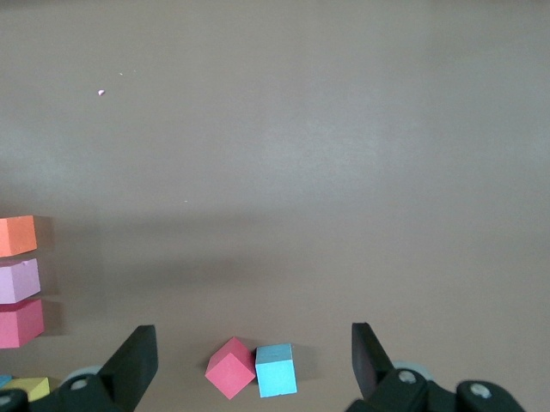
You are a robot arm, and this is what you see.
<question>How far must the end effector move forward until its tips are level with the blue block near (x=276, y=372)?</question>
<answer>About 355 millimeters</answer>
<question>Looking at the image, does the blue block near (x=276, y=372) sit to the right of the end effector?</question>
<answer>Yes</answer>
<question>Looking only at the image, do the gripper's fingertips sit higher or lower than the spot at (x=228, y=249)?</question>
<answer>Lower</answer>
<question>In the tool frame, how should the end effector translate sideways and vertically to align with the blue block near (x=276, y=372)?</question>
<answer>13 millimeters right and 257 millimeters down</answer>
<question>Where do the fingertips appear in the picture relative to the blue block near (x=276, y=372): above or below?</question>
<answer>Above</answer>
